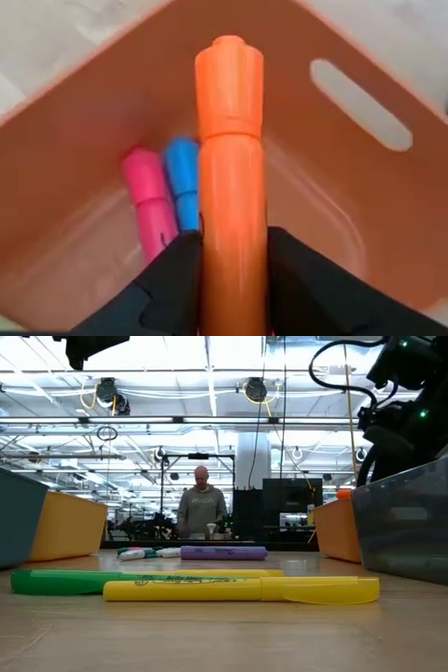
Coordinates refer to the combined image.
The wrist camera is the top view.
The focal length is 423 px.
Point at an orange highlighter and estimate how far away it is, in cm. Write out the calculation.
Location: (230, 158)
Endpoints: (201, 220), (266, 219)
Span in pixels = √((266 − 201)² + (220 − 219)²) = 65 px
Real span ≈ 1.5 cm
Distance = focal length × real span / span in pixels = 423 × 1.5 / 65 = 9.8 cm
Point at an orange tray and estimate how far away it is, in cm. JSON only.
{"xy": [419, 215], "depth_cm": 16.3}
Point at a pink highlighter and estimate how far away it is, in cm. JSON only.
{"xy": [148, 203], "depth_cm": 18.4}
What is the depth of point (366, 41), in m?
0.245
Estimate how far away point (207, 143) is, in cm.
10.1
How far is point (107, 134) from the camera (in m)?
0.176
